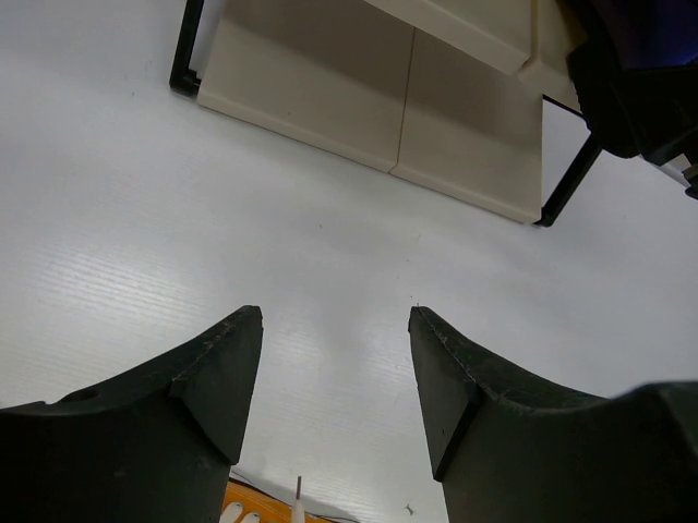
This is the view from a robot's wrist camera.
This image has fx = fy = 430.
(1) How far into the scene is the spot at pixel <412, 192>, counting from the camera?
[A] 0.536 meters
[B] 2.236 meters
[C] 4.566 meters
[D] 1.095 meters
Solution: A
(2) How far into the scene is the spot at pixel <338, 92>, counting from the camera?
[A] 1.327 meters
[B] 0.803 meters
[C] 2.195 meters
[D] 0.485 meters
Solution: D
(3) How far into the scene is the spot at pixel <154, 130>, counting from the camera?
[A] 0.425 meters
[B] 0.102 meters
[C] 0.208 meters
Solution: A
